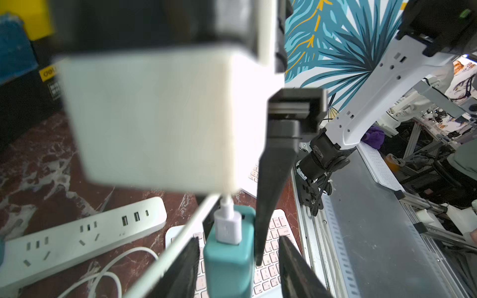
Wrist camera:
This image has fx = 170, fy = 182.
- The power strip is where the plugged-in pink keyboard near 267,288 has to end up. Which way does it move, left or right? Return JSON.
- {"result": "left"}
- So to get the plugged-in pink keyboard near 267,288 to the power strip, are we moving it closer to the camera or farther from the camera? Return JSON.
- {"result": "closer"}
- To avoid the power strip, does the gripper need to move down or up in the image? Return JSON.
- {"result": "up"}
